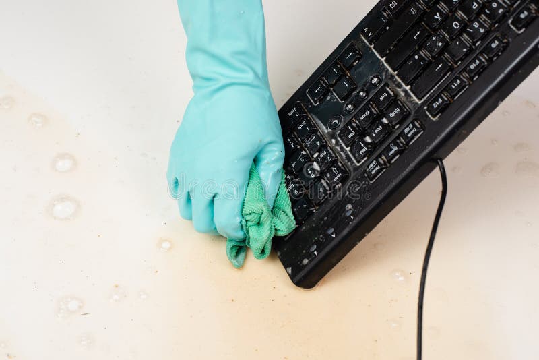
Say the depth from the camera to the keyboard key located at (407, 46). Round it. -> Approx. 58 centimeters
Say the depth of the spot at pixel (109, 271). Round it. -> Approx. 59 centimeters
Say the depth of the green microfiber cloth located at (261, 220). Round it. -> Approx. 58 centimeters
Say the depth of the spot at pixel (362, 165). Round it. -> Approx. 57 centimeters
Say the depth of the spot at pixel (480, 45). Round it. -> Approx. 54 centimeters
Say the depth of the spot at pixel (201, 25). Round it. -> Approx. 61 centimeters
